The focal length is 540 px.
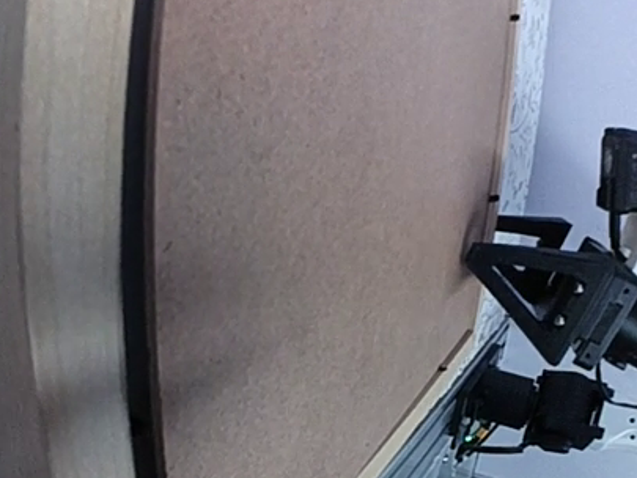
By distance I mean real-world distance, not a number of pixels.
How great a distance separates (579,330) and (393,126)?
0.574ft

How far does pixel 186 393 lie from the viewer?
4.16 inches

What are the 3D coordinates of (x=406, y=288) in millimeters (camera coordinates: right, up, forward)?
(37, -21, 223)

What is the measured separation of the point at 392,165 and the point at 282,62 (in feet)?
0.252

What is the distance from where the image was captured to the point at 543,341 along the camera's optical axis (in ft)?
0.914

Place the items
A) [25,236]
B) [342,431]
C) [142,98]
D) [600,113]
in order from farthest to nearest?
[600,113], [342,431], [142,98], [25,236]

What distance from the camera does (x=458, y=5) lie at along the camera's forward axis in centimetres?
21.9

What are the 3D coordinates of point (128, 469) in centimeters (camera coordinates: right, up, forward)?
(-3.4, -4.1, 8.6)

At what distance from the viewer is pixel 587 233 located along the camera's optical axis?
69.0 centimetres

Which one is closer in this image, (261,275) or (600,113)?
(261,275)

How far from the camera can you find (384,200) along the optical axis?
0.600 feet

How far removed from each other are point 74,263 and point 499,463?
859mm

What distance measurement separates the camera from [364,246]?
17.5 cm

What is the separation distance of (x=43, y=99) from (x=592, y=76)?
77.4 cm

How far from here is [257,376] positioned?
0.427 ft

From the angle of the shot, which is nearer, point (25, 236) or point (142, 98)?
point (25, 236)

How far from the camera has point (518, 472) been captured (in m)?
0.766

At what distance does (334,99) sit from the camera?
0.460 ft

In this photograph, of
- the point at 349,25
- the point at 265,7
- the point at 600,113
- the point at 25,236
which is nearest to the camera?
the point at 25,236

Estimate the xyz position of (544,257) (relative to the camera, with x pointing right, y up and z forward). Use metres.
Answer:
(0.124, -0.009, 0.276)

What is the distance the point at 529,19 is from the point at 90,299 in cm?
57.4

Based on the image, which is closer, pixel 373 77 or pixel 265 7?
pixel 265 7

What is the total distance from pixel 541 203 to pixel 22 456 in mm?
751
